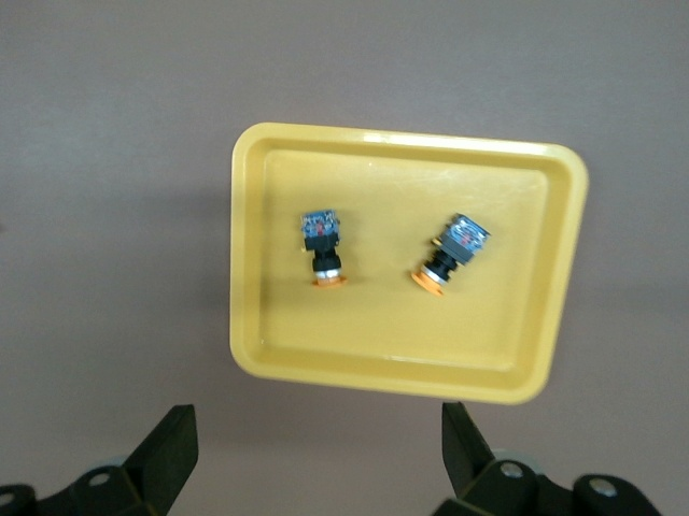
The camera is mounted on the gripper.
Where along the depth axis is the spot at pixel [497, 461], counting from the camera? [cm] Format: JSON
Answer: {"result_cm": 10.9}
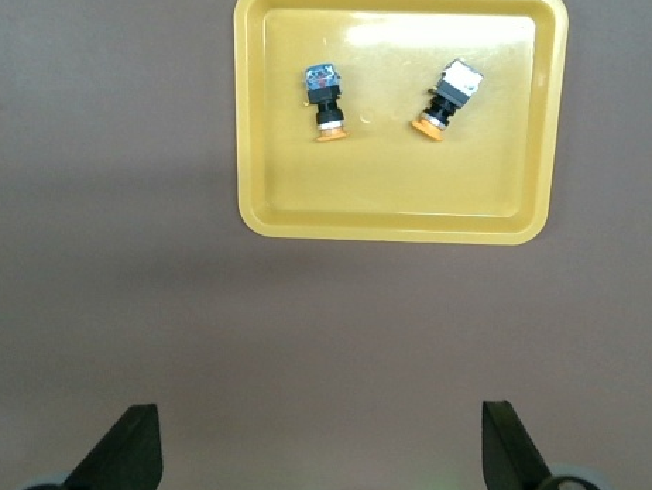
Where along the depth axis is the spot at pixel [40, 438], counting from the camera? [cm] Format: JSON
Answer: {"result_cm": 74.4}
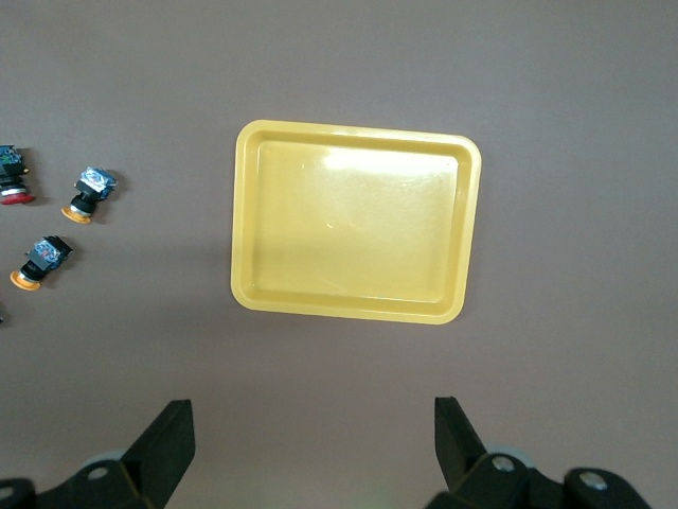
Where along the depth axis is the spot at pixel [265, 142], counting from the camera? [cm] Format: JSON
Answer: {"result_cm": 58.1}
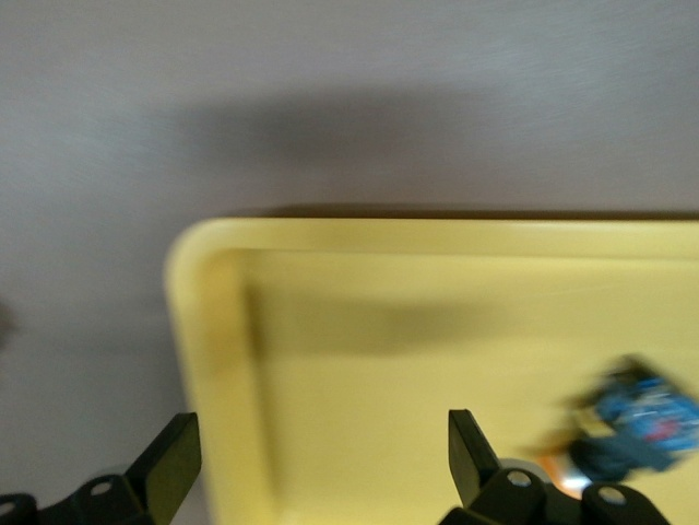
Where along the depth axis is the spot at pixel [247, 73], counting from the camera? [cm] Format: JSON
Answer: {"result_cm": 19.4}
